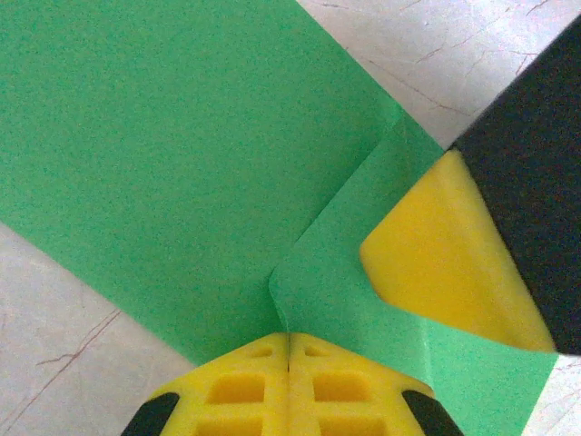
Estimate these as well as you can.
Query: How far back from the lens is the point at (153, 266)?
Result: 88mm
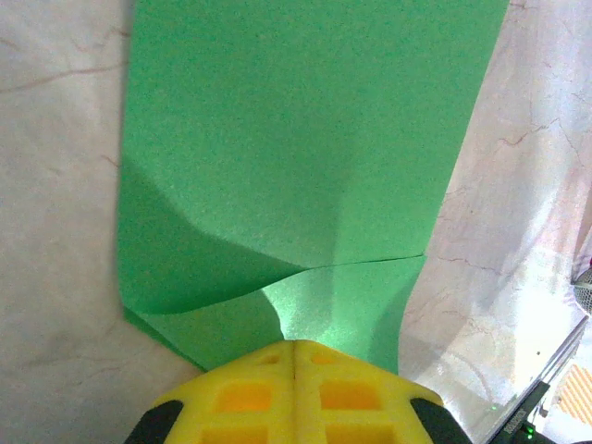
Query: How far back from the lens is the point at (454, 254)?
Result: 146mm
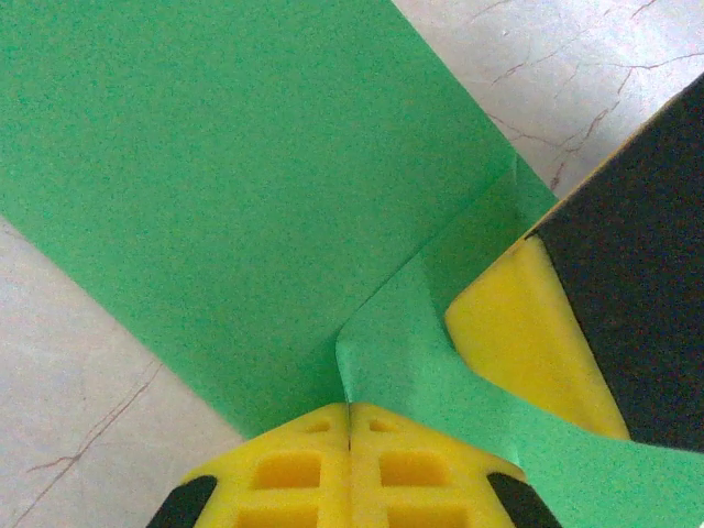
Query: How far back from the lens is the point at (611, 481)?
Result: 110mm
